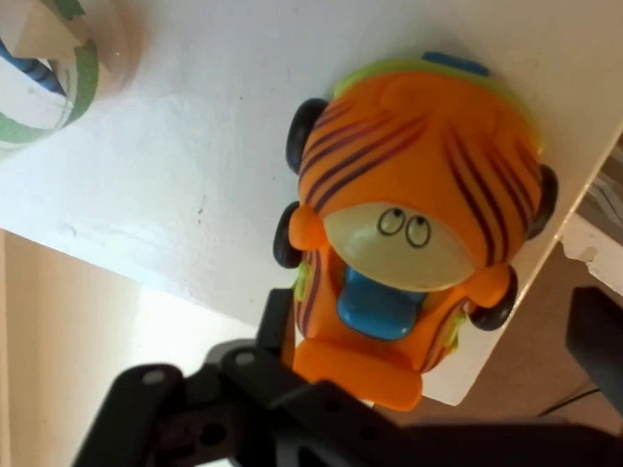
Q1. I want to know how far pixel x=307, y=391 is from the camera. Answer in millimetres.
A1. 96 millimetres or so.

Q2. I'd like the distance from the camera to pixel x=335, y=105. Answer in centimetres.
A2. That's 16.0 centimetres.

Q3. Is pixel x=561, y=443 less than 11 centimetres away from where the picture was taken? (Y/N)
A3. Y.

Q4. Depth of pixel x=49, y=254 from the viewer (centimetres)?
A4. Depth: 56.8 centimetres.

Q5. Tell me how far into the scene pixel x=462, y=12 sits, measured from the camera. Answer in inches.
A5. I'd say 7.0 inches.

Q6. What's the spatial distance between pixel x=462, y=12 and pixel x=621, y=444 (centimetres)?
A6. Somewhere around 14.9 centimetres.

